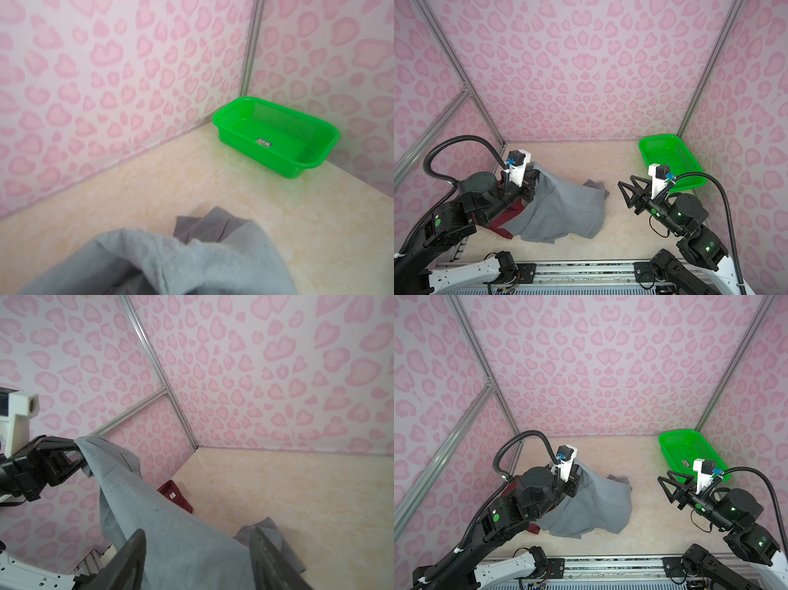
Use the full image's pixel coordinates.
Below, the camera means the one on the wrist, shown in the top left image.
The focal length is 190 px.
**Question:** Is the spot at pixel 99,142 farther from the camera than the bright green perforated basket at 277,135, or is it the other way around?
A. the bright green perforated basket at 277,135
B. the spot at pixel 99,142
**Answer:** A. the bright green perforated basket at 277,135

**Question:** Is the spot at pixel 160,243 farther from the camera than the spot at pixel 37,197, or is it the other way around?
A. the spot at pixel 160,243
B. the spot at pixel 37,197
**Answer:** B. the spot at pixel 37,197

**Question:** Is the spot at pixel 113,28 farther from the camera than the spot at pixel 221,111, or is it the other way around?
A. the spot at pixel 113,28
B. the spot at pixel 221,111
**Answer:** B. the spot at pixel 221,111

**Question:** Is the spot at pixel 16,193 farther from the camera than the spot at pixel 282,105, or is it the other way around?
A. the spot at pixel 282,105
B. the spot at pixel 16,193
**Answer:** A. the spot at pixel 282,105

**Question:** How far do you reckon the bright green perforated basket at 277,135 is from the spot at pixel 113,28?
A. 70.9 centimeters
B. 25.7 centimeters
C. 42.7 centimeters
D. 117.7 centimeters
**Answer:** A. 70.9 centimeters

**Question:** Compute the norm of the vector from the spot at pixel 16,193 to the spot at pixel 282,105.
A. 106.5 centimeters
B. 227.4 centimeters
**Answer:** A. 106.5 centimeters

